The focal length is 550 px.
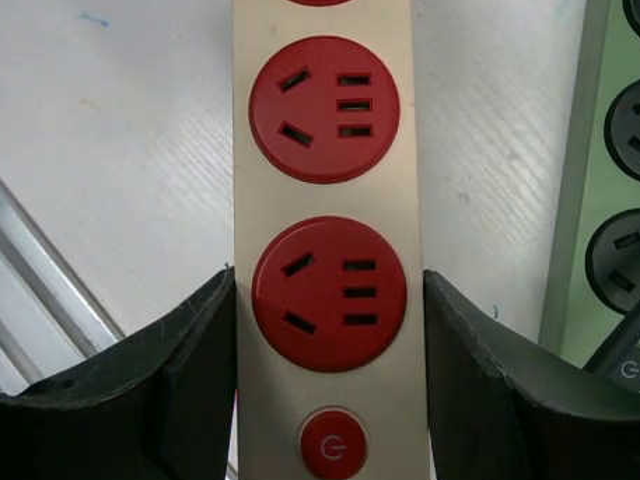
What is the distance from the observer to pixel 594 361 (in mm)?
165

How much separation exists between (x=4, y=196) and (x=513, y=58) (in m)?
0.228

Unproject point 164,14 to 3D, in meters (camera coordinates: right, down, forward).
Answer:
(-0.067, -0.097, 0.235)

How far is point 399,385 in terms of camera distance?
0.130 metres

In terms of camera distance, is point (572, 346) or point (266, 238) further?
point (572, 346)

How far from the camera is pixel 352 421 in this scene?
0.423 ft

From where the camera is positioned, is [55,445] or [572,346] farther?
[572,346]

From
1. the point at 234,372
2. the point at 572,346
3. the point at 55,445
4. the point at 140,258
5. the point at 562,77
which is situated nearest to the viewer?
the point at 55,445

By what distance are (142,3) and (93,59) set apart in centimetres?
3.3

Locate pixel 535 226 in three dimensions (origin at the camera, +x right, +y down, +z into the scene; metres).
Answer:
(0.084, -0.005, 0.211)

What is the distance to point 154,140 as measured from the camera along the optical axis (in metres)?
0.238

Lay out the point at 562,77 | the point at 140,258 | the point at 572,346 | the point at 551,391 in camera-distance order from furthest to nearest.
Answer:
the point at 140,258 > the point at 562,77 > the point at 572,346 > the point at 551,391

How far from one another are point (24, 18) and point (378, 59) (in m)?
0.196

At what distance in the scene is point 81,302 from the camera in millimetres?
246

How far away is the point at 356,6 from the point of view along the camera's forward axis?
0.135 m

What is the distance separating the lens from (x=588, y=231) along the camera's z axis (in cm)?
18.2

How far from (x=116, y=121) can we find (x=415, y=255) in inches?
6.54

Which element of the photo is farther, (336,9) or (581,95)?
(581,95)

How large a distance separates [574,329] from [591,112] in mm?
74

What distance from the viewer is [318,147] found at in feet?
0.432

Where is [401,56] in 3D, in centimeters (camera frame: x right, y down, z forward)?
(2.0, -4.6, 13.5)

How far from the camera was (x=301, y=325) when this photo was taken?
0.129 m

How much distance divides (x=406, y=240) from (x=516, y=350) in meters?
0.046
